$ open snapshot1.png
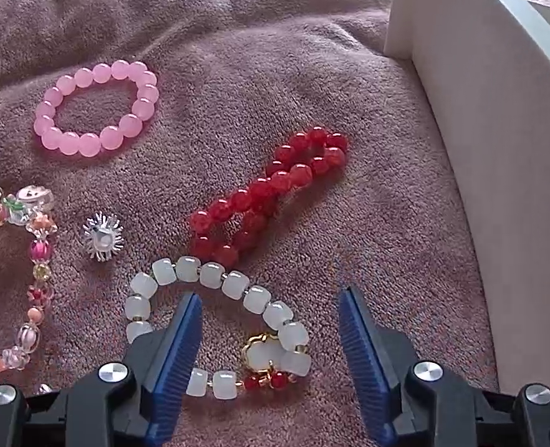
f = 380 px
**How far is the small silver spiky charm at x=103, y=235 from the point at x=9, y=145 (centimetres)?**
9.0

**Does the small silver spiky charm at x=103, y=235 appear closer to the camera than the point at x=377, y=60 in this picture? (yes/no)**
yes

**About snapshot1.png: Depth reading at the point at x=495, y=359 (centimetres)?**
12.8

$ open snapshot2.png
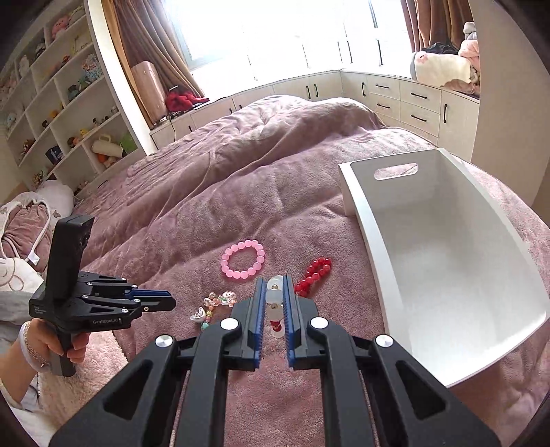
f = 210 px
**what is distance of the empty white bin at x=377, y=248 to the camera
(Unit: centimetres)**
17.4

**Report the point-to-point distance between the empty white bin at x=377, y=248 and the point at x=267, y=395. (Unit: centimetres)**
19.7

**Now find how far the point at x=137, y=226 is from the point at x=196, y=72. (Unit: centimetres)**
201.6

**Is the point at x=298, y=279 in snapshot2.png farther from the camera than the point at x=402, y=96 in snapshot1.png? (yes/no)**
yes

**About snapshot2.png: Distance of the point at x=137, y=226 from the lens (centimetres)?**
47.2

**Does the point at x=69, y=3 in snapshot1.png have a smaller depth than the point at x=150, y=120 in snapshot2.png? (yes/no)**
yes

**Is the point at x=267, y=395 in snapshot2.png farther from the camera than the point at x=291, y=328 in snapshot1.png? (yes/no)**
yes

